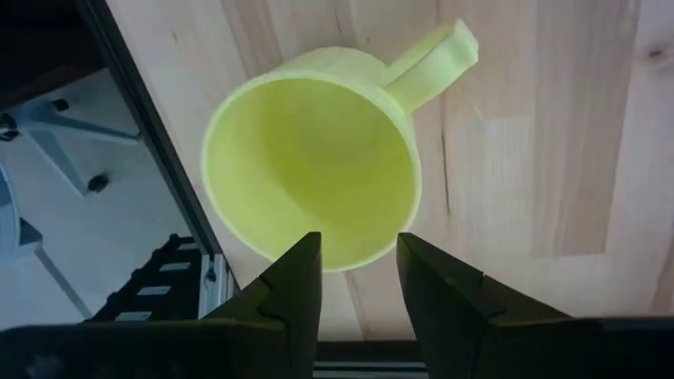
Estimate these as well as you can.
| the yellow handled mug at (311, 167) distance along gripper axis | 10.4 cm |
| the yellow handled mug at (311, 167) offset from gripper (L/R) | left: 2.5 cm |
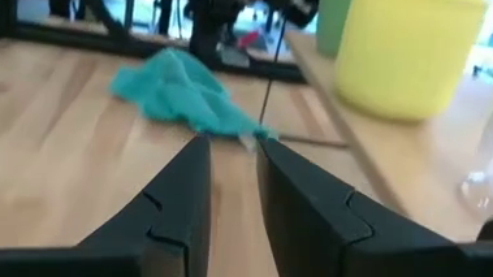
| the yellow mug at (402, 39) distance along gripper axis | 16.7 cm |
| the yellow mug at (402, 39) offset from gripper (L/R) | right: 11.6 cm |
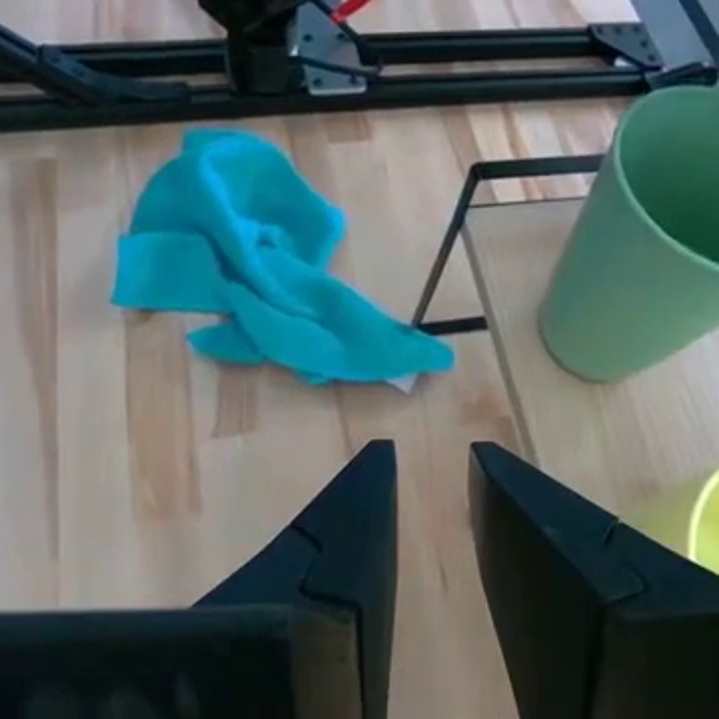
| the teal cloth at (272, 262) distance along gripper axis | 35.3 cm |
| the teal cloth offset from gripper (L/R) | left: 9.1 cm |
